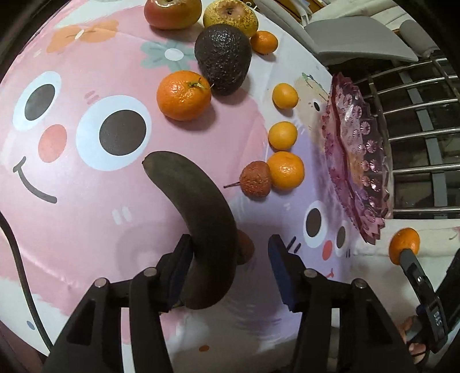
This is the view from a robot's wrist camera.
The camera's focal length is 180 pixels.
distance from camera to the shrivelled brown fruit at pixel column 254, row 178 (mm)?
The depth is 146 mm.
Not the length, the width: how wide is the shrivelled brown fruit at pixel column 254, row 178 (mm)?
27 mm
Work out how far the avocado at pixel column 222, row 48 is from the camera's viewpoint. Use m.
0.114 m from the camera.
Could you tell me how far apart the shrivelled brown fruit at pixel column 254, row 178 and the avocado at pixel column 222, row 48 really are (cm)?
Just about 12.0 cm.
